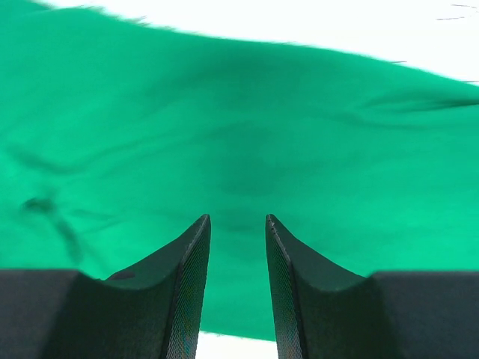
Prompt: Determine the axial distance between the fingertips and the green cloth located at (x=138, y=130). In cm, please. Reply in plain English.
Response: 6.3 cm more.

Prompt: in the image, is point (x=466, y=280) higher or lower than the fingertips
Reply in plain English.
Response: Point (x=466, y=280) is lower in the image.

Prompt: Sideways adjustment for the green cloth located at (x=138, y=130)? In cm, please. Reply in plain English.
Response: About 6.3 cm to the left.

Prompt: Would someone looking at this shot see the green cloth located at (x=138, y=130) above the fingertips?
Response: Yes.

